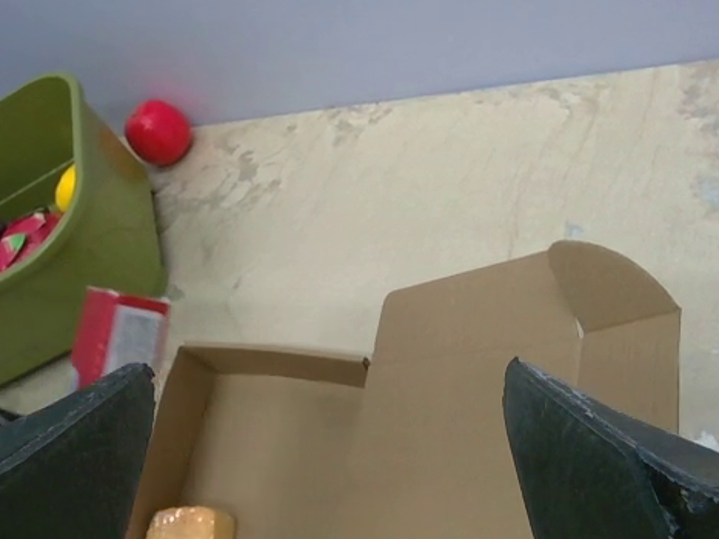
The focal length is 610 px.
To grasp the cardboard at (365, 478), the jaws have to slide right.
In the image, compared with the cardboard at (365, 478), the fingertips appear higher.
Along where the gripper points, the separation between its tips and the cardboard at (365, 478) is 0.089 m.
